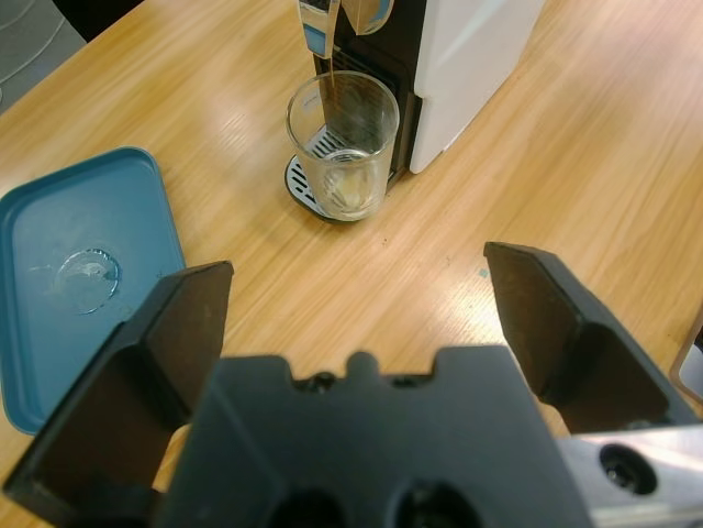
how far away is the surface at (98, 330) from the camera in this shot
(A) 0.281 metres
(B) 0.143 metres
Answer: (A) 0.281 metres
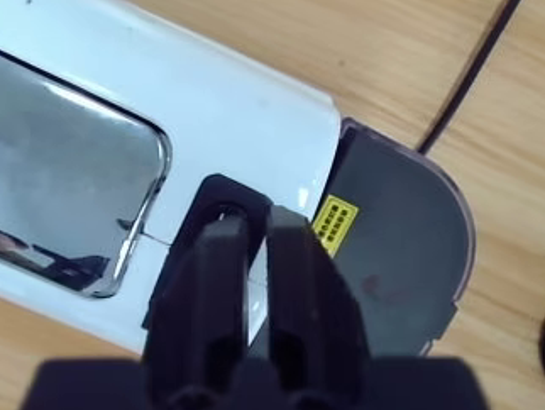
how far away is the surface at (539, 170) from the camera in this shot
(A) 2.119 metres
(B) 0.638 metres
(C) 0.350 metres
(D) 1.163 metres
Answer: (C) 0.350 metres
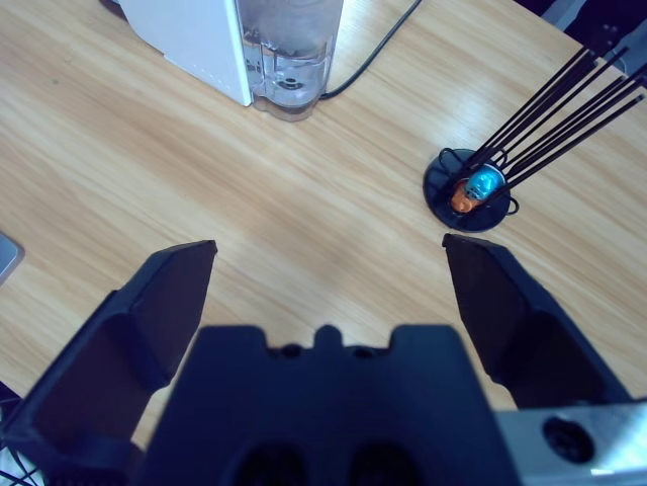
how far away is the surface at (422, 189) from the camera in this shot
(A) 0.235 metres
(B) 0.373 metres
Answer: (B) 0.373 metres
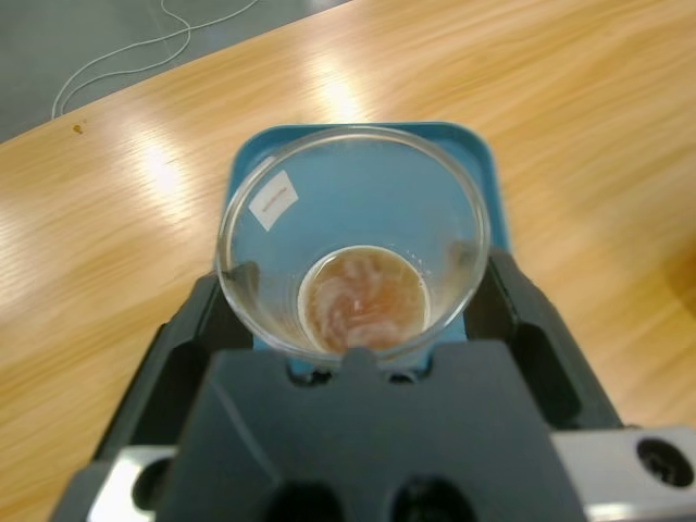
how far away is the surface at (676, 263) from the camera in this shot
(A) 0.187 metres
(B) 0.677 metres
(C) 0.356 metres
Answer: (A) 0.187 metres
